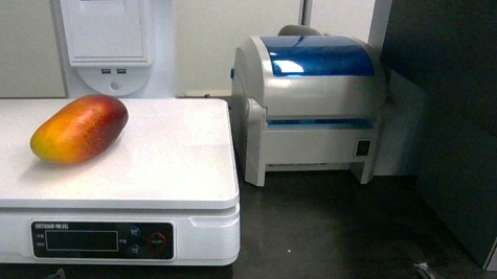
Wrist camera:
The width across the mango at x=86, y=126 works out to 6.0 cm.
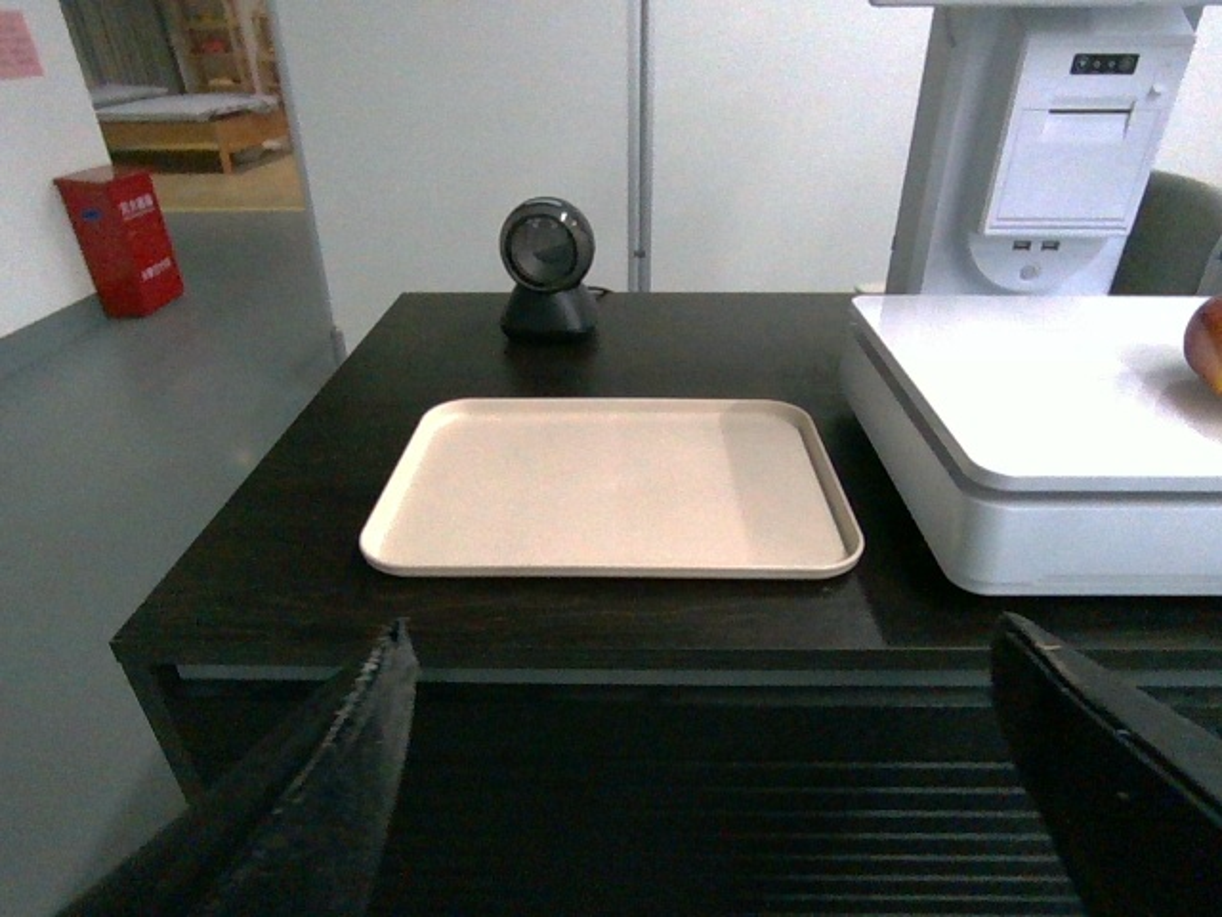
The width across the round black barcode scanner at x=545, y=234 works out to 8.1 cm.
